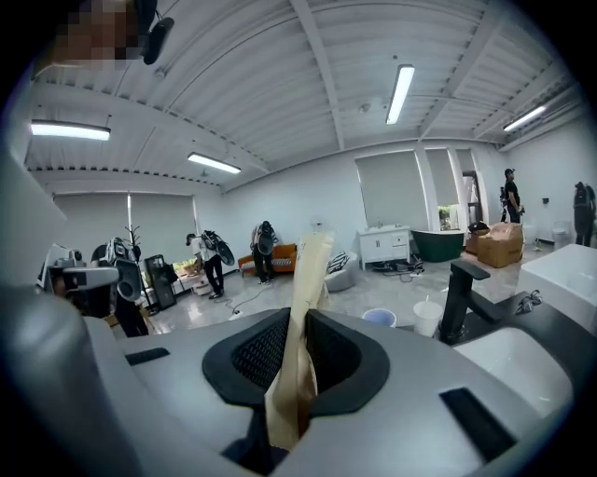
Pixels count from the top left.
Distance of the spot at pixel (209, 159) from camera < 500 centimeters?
Yes.

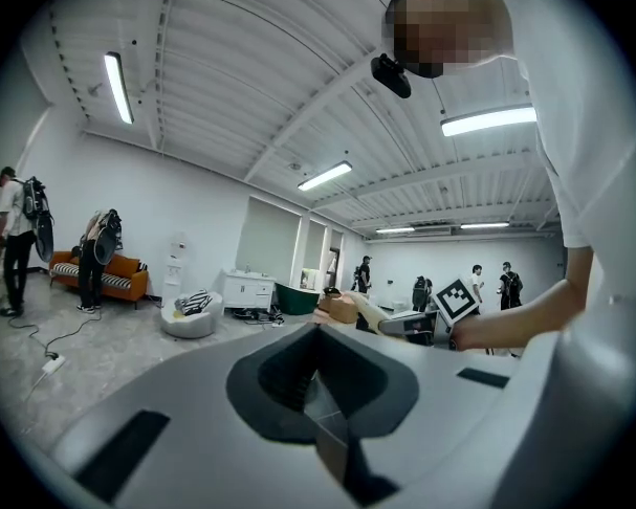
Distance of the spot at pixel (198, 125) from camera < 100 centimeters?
No.

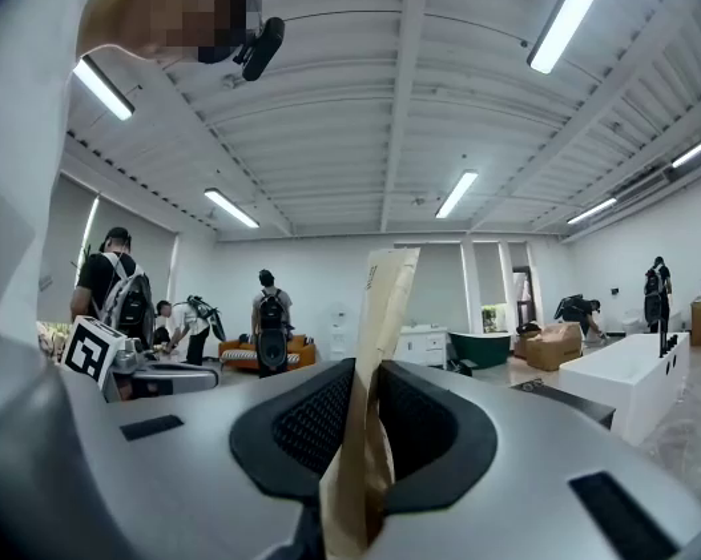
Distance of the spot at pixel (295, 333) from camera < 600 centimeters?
Yes.

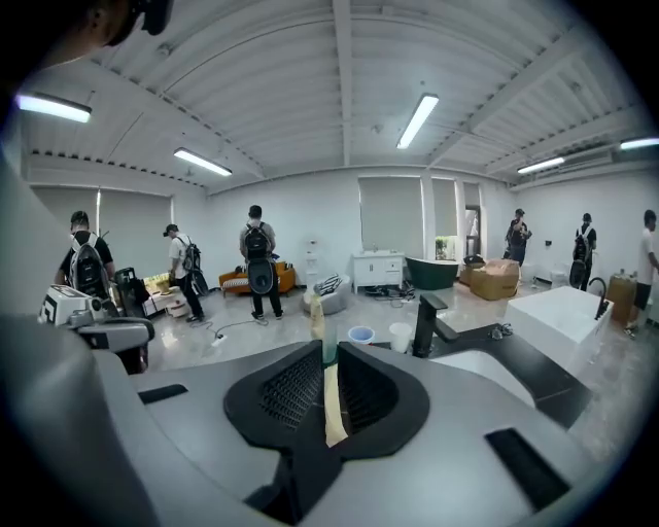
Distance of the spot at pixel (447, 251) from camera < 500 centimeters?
Yes.

